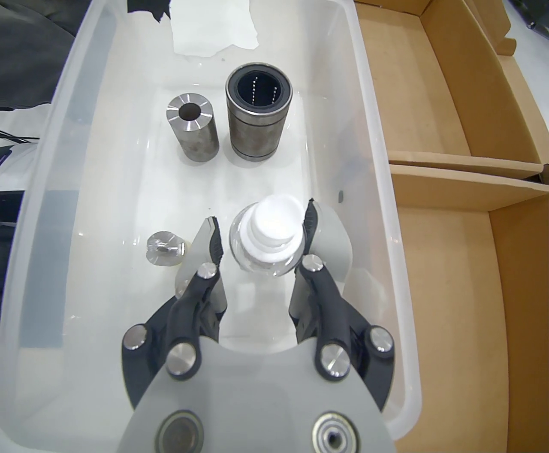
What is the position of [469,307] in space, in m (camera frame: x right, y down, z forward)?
(0.217, 0.095, 0.202)

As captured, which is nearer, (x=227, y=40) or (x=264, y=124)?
(x=264, y=124)

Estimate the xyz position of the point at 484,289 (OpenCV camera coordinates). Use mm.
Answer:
(242, 78, 208)

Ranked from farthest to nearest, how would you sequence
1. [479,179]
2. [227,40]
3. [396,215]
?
[227,40] → [479,179] → [396,215]

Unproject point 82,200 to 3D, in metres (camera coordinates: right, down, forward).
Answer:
(-0.121, -0.012, 0.130)

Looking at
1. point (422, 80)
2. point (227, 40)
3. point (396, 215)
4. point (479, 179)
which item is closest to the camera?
point (396, 215)

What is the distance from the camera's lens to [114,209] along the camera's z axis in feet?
0.570

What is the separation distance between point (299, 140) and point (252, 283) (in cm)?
16.2

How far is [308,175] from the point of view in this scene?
0.723ft

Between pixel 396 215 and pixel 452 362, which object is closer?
pixel 396 215

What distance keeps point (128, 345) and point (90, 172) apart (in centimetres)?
12.9

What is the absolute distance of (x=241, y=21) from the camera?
0.170m

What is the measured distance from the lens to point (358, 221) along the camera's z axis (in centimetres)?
13.6

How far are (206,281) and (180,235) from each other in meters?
0.127

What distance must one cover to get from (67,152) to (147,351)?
0.122 metres

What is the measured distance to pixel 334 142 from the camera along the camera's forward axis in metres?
0.173

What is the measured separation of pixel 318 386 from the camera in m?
0.052

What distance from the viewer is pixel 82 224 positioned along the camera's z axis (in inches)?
5.08

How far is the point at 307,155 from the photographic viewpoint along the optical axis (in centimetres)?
22.5

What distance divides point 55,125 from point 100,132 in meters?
0.044

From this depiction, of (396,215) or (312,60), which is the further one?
(312,60)

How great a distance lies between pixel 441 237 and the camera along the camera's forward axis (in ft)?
0.711

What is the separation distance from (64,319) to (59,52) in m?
0.559
